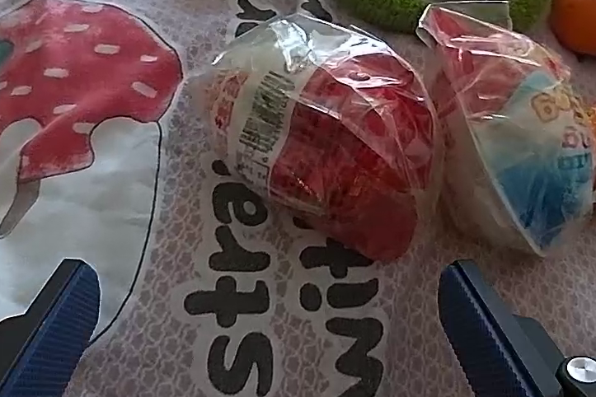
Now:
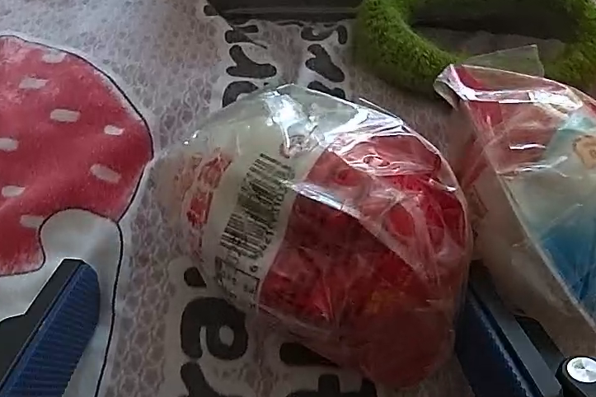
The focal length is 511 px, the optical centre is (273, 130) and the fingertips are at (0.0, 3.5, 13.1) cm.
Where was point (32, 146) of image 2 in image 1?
[80, 72]
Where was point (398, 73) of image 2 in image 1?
[375, 13]
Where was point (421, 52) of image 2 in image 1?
out of view
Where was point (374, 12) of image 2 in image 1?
out of view
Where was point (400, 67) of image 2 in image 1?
[376, 7]
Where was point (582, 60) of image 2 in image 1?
out of view
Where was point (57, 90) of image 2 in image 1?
[99, 31]
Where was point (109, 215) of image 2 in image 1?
[149, 120]
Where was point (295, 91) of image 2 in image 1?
[298, 19]
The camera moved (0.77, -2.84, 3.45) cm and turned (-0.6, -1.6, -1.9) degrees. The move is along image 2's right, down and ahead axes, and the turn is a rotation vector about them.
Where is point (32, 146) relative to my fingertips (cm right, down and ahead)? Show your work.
Match in image 1: (80, 72)
Lens distortion: large, but it mostly cancels out here
Corrected for the turn = (80, 72) rotated by (0.6, 1.6, 1.9) degrees = (98, 61)
Parallax in y = 61 - 146 = -85 px
Pixels from centre = 61 - 130 = -69 px
Depth = (focal length · move down - pixels from centre · move ahead) / parallax = (511 · (-2.84) - (-69) · 3.45) / (-85) = (-1451.24 - (-238.05)) / (-85) = -1213.19 / (-85) = 14.3 cm
Right of the camera ≈ -7.4 cm
Down from the camera ≈ 0.5 cm
From the fingertips = (right, down, depth) - fingertips = (-7.4, 0.5, 14.3) - (0.0, 3.5, 13.1) = (-7.4, -3.0, 1.2) cm
Is that point where the fingertips would close? no
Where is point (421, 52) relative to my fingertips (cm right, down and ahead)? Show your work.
Match in image 1: out of view, so can't triangulate
Depth ≈ 15.1 cm
Right of the camera ≈ 4.5 cm
Down from the camera ≈ -2.4 cm
From the fingertips = (right, down, depth) - fingertips = (4.5, -2.4, 15.1) - (0.0, 3.5, 13.1) = (4.5, -5.9, 2.0) cm
Is that point where the fingertips would close? no
